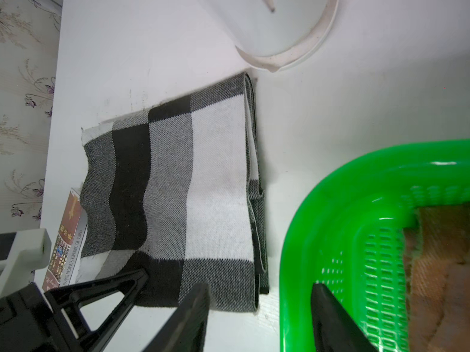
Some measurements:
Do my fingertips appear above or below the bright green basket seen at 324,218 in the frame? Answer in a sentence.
The fingertips appear below the bright green basket seen at 324,218 in the frame.
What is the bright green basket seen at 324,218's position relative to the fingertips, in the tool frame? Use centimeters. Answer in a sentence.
To land the fingertips on the bright green basket seen at 324,218, translate the gripper 4.1 cm right, 1.3 cm up and 3.9 cm forward.
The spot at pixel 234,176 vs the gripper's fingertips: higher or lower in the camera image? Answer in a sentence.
The spot at pixel 234,176 is higher in the camera image.
